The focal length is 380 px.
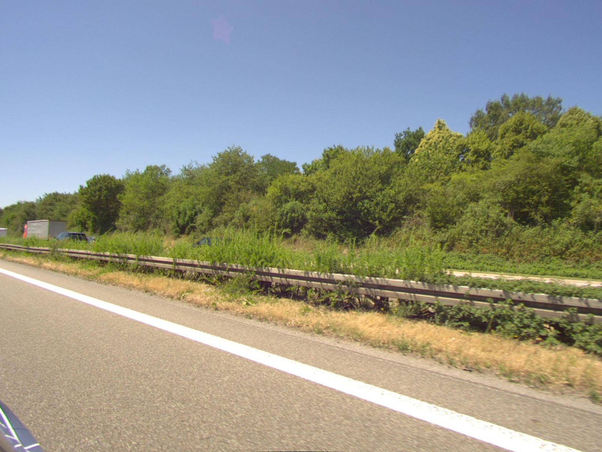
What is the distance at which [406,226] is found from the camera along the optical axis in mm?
31472

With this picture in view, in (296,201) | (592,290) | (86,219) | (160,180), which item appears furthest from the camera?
(86,219)

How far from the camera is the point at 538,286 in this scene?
4.80 meters

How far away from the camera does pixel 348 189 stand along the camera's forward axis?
108ft

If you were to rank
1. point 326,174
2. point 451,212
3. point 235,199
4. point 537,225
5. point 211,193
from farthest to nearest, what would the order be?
point 211,193 → point 235,199 → point 326,174 → point 451,212 → point 537,225

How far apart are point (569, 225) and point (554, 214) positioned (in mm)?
1465

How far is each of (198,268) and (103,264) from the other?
7.00 metres

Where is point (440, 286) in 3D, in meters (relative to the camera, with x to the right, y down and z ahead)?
(2.07, 0.87, 5.56)

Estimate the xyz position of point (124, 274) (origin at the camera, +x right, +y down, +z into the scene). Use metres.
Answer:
(-5.53, 1.48, 11.77)

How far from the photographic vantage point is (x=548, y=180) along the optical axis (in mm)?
24139

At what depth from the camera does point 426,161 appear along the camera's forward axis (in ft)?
115

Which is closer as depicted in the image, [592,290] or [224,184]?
[592,290]

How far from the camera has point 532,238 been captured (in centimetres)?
2399

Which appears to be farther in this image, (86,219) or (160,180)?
(86,219)

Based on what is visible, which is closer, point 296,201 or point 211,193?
point 296,201

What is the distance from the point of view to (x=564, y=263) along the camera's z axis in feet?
72.5

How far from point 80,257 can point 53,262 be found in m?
1.47

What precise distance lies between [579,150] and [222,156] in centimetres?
4064

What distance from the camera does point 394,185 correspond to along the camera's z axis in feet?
104

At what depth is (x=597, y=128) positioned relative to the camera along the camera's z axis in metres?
25.1

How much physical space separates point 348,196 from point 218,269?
83.0ft

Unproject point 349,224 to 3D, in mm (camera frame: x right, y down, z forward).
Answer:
(4311, -144, 33550)

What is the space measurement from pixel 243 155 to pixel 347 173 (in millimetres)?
24652
